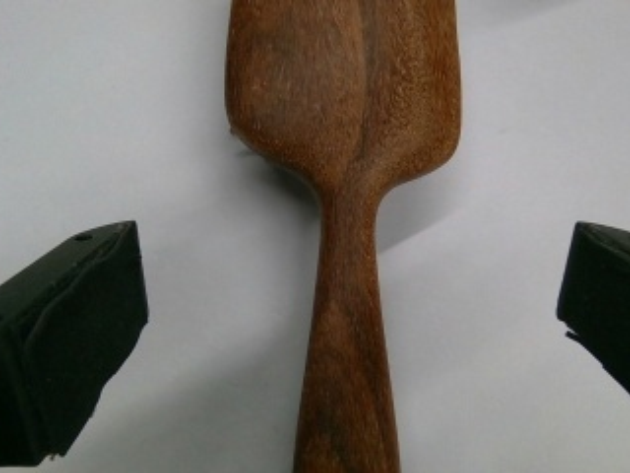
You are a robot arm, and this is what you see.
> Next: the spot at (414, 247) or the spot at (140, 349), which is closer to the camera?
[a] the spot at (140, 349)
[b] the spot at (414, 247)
a
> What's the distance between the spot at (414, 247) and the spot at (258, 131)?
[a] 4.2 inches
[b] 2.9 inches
b
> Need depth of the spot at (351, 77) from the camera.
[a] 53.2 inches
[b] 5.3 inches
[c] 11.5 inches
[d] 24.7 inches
b
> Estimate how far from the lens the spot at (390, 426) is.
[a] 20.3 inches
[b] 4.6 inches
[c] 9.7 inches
b
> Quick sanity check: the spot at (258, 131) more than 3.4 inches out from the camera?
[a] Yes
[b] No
a
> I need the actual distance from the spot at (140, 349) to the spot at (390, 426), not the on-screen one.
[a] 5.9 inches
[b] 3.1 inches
b
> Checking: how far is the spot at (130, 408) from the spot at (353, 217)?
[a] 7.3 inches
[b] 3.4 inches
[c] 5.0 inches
b
